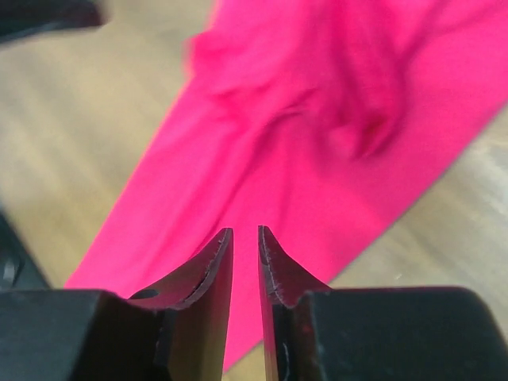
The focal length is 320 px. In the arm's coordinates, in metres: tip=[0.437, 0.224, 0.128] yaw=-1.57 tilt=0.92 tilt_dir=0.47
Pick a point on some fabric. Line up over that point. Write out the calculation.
Fabric: at (321, 111)
Going straight down, the gripper lands at: (310, 210)
Gap right in the picture ≈ 0.012 m
Gap up in the picture ≈ 0.067 m
Picture right, in the arm's axes = (cos(yaw), sin(yaw)) = (cos(-1.57), sin(-1.57)) = (0.001, -1.000)
Picture up, in the arm's axes = (-sin(yaw), cos(yaw)) = (1.000, 0.001)
Move = gap right × picture right + gap up × picture up = 0.012 × (0.001, -1.000) + 0.067 × (1.000, 0.001) = (0.067, -0.012) m
Target = tip + move = (0.437, 0.224) + (0.067, -0.012) = (0.504, 0.212) m
Distance to move = √(0.067² + (-0.012)²) = 0.068 m
Lined up before the move (within 0.02 m)? 0.068 ≥ 0.02, so no
